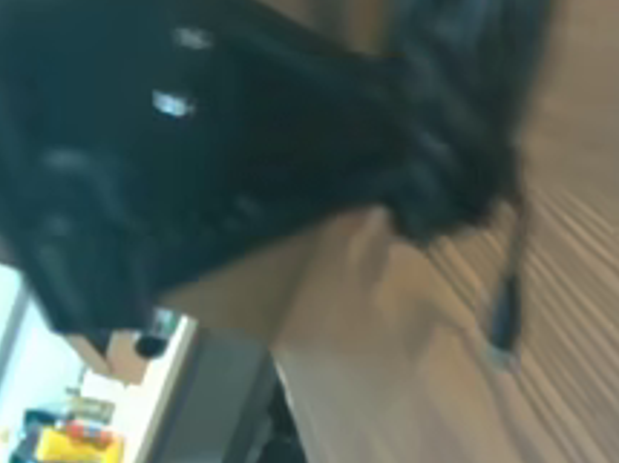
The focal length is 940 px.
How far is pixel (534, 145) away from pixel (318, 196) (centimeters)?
35.5cm
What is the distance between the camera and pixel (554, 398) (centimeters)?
44.1cm
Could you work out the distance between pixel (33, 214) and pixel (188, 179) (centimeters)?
3.4cm
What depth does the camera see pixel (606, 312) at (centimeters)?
42.2cm
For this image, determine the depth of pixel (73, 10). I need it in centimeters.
20.0cm
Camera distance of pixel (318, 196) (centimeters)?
21.2cm
